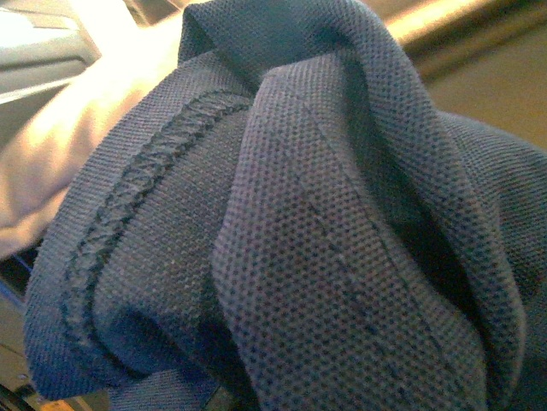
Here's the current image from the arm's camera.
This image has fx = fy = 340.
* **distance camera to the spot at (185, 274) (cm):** 5.6
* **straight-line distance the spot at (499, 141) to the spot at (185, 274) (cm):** 6.7
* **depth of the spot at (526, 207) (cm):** 6.7
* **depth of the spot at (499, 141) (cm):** 6.9
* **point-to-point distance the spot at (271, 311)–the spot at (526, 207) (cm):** 5.5
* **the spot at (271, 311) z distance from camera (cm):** 5.3
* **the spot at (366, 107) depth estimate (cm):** 6.1
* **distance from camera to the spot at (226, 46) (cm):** 7.1
